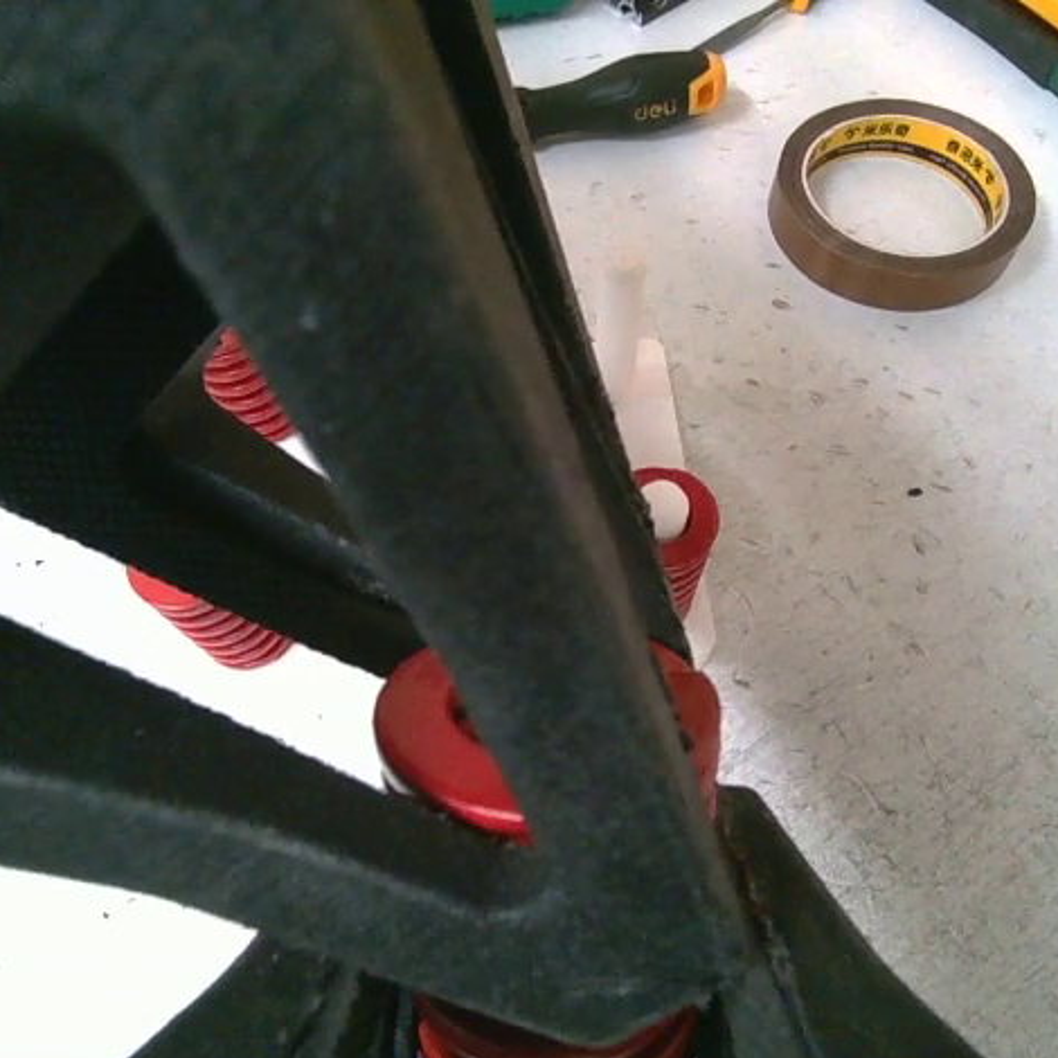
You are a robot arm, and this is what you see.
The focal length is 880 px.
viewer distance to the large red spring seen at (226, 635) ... 237 mm.
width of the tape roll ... 94 mm.
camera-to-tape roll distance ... 362 mm.
